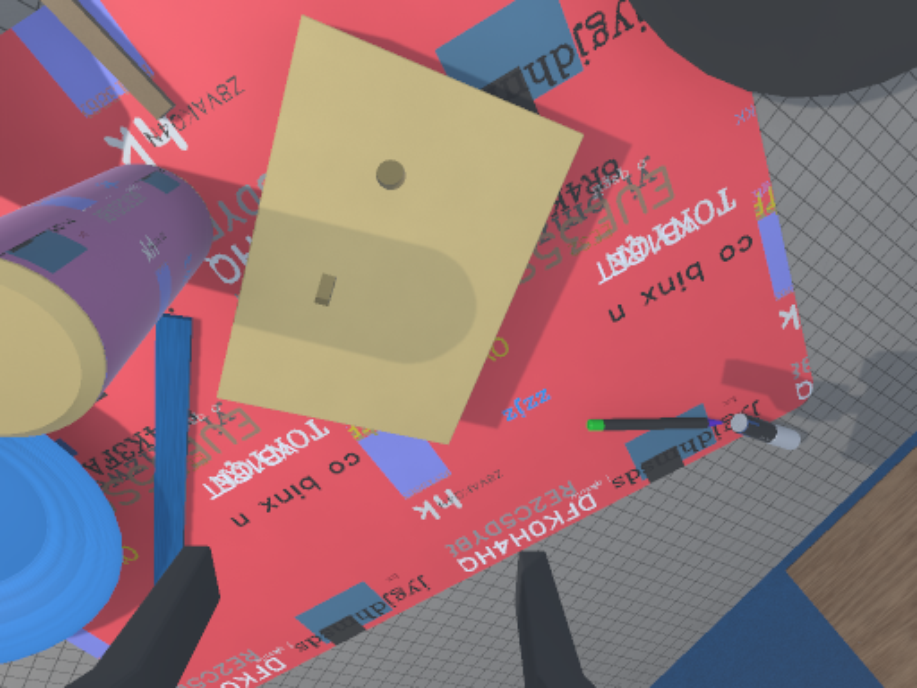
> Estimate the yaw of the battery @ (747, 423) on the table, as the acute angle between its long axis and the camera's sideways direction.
24 deg
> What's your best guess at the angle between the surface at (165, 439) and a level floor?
0 deg
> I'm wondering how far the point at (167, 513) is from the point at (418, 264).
219 millimetres
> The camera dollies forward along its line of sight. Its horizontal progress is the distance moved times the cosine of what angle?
61 deg
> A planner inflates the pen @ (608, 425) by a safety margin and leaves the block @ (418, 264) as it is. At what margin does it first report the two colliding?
93 millimetres
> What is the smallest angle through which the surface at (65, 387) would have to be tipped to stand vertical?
90 deg
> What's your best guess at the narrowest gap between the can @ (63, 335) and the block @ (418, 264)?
19 millimetres
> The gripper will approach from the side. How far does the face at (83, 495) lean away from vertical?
63 deg
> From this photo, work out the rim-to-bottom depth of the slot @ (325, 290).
8 millimetres
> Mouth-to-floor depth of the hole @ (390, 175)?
12 millimetres
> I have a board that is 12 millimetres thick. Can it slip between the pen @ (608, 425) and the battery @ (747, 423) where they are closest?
No
